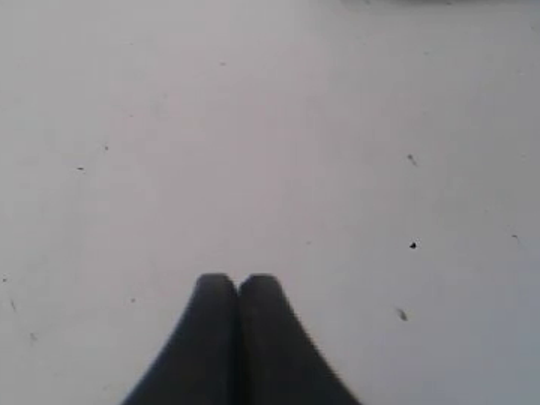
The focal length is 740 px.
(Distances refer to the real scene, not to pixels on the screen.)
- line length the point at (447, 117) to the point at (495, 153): 3.0 cm.
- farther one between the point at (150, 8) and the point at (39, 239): The point at (150, 8).
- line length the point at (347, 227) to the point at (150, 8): 19.4 cm.
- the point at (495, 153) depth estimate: 34.2 cm.
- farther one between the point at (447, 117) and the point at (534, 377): The point at (447, 117).
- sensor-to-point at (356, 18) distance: 41.4 cm.
